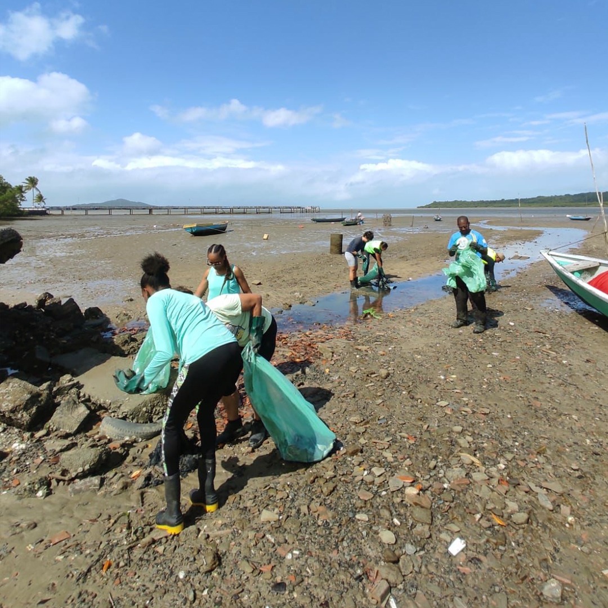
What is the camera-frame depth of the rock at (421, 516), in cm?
303.1
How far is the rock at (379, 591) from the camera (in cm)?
243.4
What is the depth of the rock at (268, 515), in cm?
307.2
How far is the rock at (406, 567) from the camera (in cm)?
262.9
